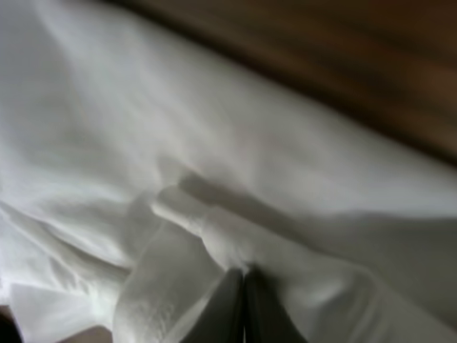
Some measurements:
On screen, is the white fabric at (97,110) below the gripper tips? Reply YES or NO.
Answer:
NO
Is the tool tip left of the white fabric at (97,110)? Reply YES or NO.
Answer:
NO
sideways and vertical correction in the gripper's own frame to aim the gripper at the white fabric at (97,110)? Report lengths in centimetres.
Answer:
left: 5.3, up: 4.4
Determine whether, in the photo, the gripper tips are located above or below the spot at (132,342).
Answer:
above
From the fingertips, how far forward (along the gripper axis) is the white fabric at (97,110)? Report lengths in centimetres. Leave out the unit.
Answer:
3.9
